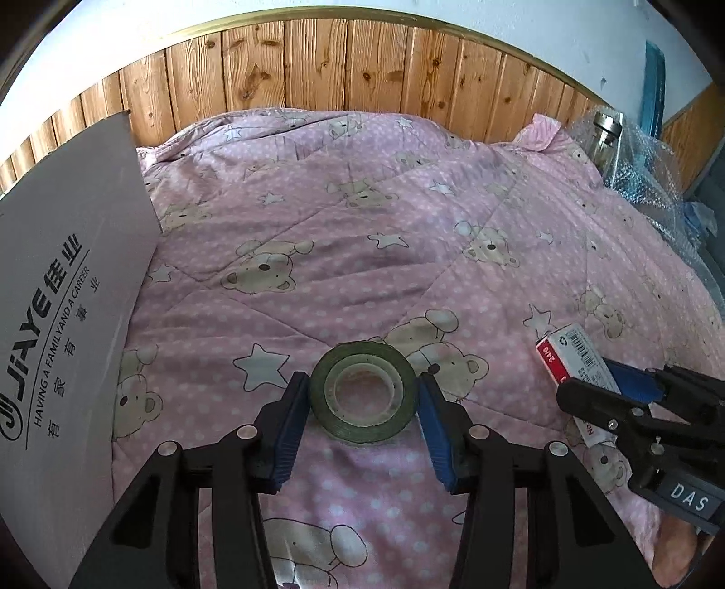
Input: At which pixel can you see the pink bear-print quilt, and how far away, in inches?
Output: (362,253), 7.6in
